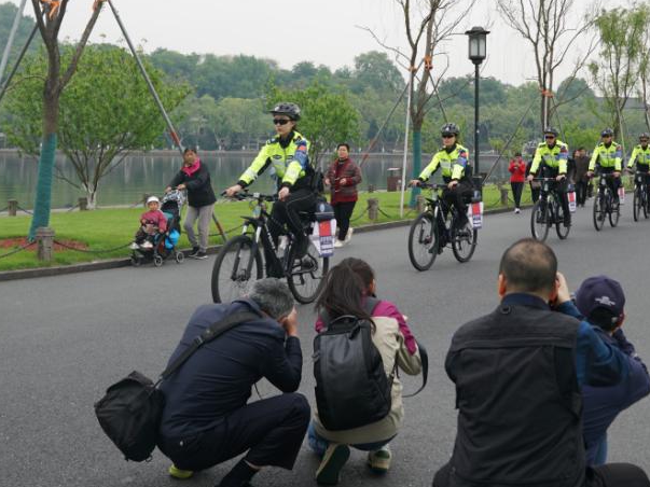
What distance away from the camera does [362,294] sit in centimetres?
455

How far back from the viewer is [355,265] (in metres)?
4.67

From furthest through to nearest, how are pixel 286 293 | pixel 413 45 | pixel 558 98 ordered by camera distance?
pixel 558 98, pixel 413 45, pixel 286 293

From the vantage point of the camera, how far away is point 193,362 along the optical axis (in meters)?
4.40

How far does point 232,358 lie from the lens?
4372 mm

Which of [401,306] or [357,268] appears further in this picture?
[401,306]

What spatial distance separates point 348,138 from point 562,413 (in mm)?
48021

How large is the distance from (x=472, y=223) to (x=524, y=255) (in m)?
10.9

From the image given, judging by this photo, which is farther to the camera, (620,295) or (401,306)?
(401,306)

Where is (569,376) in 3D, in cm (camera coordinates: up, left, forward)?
(-45, -83, 307)

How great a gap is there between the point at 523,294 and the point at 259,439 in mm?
1788

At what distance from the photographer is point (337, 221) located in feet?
47.1

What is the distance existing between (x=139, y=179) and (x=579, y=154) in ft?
172

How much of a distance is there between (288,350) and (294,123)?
6195mm

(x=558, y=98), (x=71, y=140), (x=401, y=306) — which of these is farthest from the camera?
(x=558, y=98)

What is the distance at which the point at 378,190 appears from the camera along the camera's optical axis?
147 ft

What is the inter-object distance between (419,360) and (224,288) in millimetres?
4824

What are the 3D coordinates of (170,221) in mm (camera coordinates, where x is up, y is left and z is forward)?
(364, 2451, 15050)

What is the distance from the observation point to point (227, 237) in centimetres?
1820

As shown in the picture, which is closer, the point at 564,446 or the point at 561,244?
the point at 564,446

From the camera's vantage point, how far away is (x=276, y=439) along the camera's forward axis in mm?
4515

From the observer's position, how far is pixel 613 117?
48.2m

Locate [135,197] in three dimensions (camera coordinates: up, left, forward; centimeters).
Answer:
(249, 1010, 5049)
